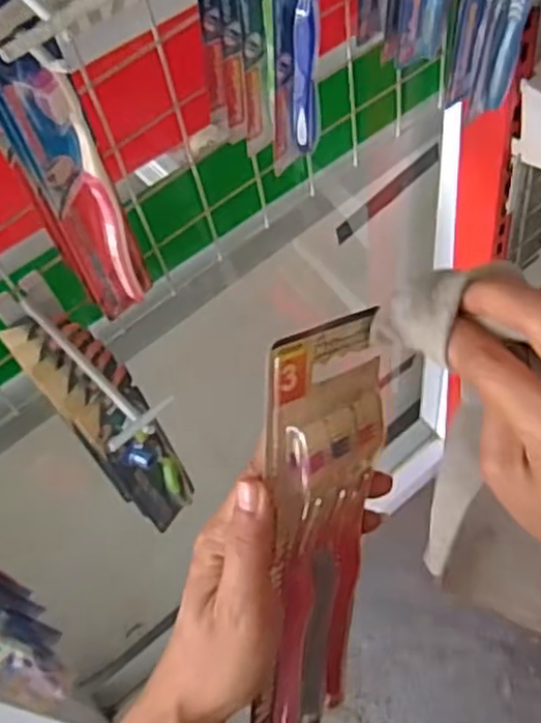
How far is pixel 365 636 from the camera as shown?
1.460m

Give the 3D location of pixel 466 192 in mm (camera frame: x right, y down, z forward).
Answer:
(217, -186, 815)

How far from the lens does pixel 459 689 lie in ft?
4.384

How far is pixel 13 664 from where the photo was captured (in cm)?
57.7

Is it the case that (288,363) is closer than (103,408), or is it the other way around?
(288,363)

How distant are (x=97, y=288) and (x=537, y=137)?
445 mm

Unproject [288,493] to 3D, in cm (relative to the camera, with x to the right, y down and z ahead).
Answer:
(0.9, 5.7, 32.8)

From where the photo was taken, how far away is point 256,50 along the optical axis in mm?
491

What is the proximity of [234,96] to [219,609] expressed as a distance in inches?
14.33

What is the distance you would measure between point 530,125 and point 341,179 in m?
0.343

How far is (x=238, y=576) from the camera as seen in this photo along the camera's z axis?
312 millimetres

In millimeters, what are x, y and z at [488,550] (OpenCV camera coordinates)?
(117, 100, 393)

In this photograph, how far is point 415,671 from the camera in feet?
4.467

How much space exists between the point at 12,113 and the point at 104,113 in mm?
166

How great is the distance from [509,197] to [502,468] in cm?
56.7

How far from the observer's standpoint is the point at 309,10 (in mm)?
451

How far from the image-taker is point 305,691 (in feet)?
1.219

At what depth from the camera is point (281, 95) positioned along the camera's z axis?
1.617 ft

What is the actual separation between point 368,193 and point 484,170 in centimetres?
26.3
